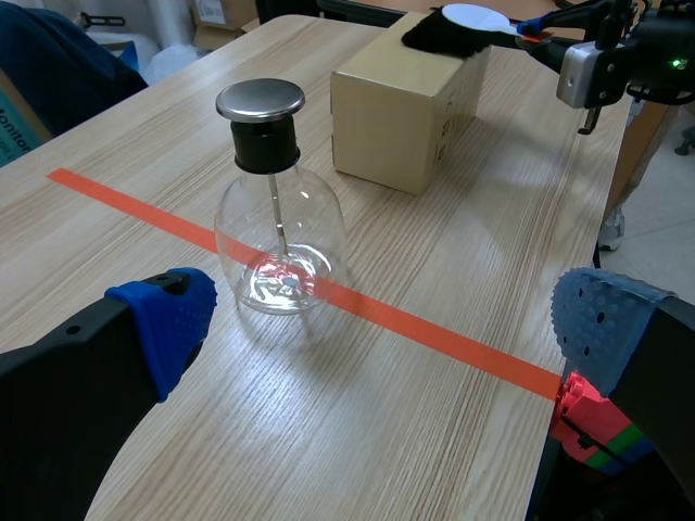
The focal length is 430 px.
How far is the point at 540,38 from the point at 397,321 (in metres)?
0.292

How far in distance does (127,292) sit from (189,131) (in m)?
0.474

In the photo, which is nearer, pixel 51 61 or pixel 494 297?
pixel 494 297

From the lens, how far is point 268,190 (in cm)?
26.5

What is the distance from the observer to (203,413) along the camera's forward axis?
0.275 meters

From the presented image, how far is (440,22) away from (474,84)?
0.236 ft

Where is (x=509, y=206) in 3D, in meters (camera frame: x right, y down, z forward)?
(0.149, -0.059, 0.401)

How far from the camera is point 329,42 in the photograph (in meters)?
0.664

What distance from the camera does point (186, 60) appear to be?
1893mm

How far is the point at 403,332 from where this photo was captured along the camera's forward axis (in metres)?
0.312

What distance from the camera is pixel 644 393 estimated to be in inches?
3.24

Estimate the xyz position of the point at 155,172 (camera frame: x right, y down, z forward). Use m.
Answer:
(-0.208, -0.104, 0.453)

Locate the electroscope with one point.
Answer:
(277, 232)

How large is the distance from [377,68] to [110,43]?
2119 mm

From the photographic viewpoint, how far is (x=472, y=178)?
43.1cm

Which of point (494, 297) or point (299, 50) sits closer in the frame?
point (494, 297)

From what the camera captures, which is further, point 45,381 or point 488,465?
point 488,465

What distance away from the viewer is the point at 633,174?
879 millimetres
